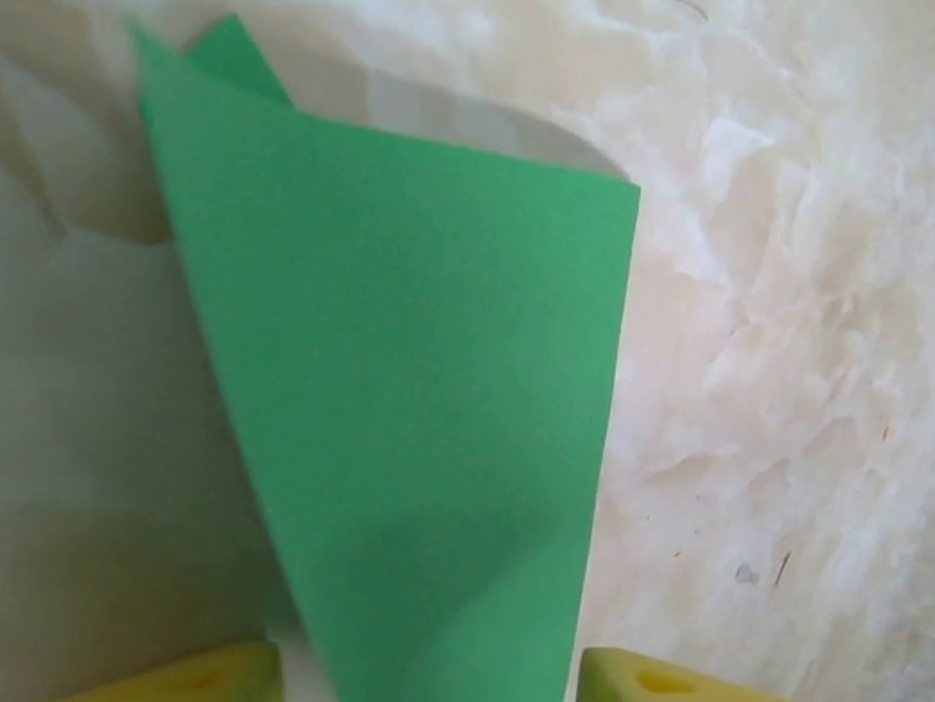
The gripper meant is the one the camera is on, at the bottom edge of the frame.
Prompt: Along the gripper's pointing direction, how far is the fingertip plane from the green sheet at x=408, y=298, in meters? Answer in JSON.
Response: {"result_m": 0.013}

